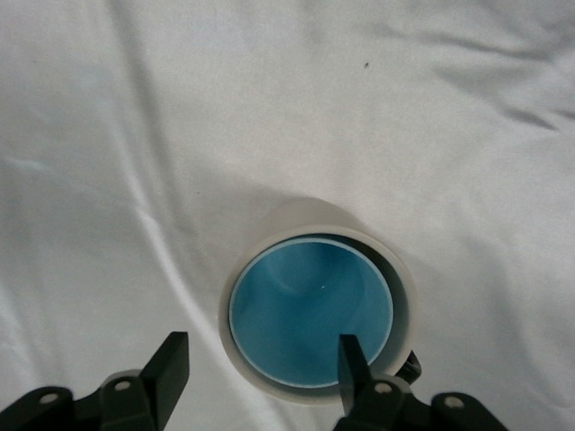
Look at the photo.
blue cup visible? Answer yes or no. Yes.
